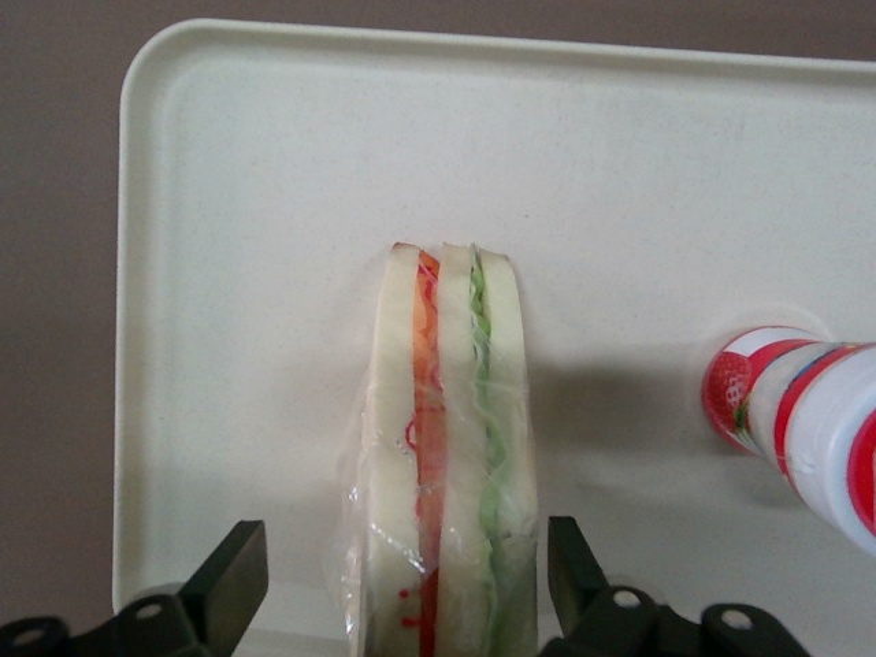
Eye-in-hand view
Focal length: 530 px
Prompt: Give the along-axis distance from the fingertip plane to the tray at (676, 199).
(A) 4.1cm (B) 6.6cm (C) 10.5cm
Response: (A)

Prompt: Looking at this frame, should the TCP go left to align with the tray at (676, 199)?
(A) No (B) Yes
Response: (A)

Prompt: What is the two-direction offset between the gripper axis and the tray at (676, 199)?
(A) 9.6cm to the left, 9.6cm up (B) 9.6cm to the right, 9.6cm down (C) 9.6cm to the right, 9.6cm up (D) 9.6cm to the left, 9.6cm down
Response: (C)

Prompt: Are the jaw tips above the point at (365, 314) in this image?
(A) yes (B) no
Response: (B)

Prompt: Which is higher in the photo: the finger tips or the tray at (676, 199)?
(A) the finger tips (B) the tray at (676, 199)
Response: (B)

